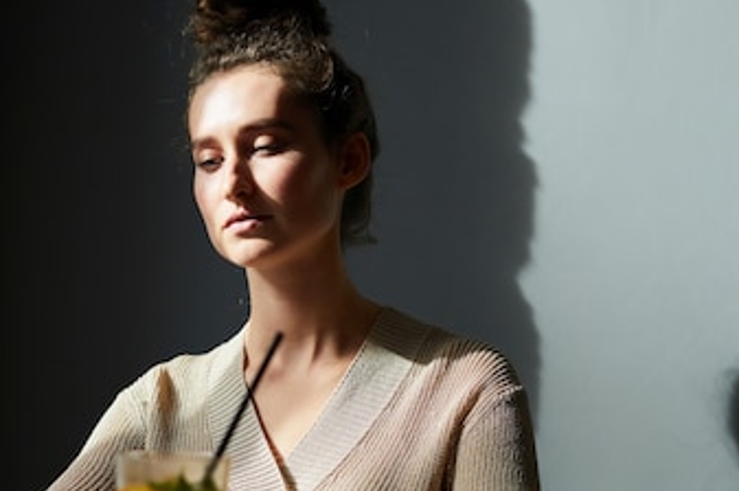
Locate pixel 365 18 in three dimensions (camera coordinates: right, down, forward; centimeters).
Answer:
(-1, -28, 199)

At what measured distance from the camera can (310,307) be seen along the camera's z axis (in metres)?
1.66

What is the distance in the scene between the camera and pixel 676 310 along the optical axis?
71.1 inches

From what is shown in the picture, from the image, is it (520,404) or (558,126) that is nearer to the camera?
(520,404)

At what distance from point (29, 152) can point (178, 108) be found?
0.23m

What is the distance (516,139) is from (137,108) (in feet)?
1.74

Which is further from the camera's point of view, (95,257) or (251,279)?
(95,257)

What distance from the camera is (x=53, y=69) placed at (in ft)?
7.04

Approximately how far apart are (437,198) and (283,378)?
0.38 metres

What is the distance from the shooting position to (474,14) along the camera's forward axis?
193 centimetres

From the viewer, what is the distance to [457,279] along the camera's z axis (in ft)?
6.27

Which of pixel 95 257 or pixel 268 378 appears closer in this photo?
pixel 268 378

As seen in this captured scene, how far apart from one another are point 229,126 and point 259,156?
4cm

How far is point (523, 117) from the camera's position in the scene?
1892 mm

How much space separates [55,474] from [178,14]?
637mm

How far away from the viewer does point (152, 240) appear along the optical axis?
2.07 metres

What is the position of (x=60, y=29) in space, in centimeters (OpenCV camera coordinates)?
(-42, -29, 215)

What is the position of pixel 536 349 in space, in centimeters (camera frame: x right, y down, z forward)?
(20, 12, 187)

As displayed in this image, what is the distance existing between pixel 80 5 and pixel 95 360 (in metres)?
0.48

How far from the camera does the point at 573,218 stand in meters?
1.86

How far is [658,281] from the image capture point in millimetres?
1816
